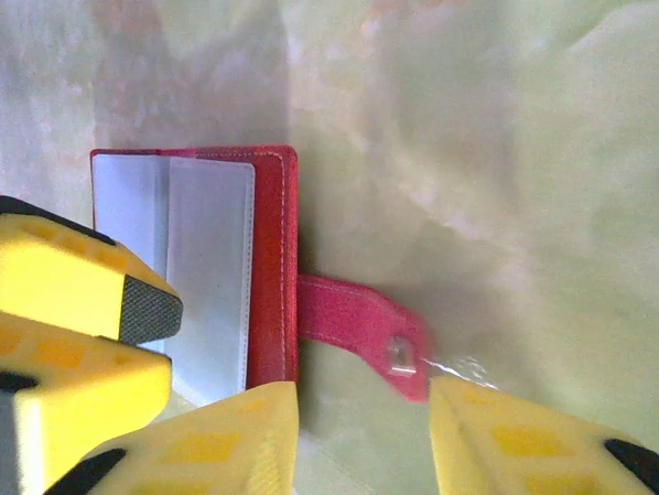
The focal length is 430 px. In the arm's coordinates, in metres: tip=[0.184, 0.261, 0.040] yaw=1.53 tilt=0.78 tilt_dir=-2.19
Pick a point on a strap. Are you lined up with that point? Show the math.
Strap: pixel (364, 330)
Spot straight below the gripper: (434, 361)
Offset right in the picture ≈ -0.023 m
Offset up in the picture ≈ 0.005 m
Picture right, in the arm's axes = (cos(yaw), sin(yaw)) = (cos(1.53), sin(1.53)) = (0.041, 0.999)
Picture up, in the arm's axes = (-sin(yaw), cos(yaw)) = (-0.999, 0.041)
Move = offset right × picture right + offset up × picture up = -0.023 × (0.041, 0.999) + 0.005 × (-0.999, 0.041) = (-0.006, -0.023) m
Target = tip + move = (0.184, 0.261) + (-0.006, -0.023) = (0.178, 0.238) m
Distance to move = √((-0.006)² + (-0.023)²) = 0.024 m
Lined up (within 0.02 m)? 0.024 ≥ 0.02, so no
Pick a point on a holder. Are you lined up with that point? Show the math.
Holder: pixel (270, 264)
Spot straight below the gripper: (434, 361)
Offset right in the picture ≈ -0.050 m
Offset up in the picture ≈ 0.025 m
Picture right, in the arm's axes = (cos(yaw), sin(yaw)) = (cos(1.53), sin(1.53)) = (0.041, 0.999)
Picture up, in the arm's axes = (-sin(yaw), cos(yaw)) = (-0.999, 0.041)
Move = offset right × picture right + offset up × picture up = -0.050 × (0.041, 0.999) + 0.025 × (-0.999, 0.041) = (-0.027, -0.049) m
Target = tip + move = (0.184, 0.261) + (-0.027, -0.049) = (0.157, 0.212) m
Distance to move = √((-0.027)² + (-0.049)²) = 0.056 m
Lined up (within 0.02 m)? 0.056 ≥ 0.02, so no
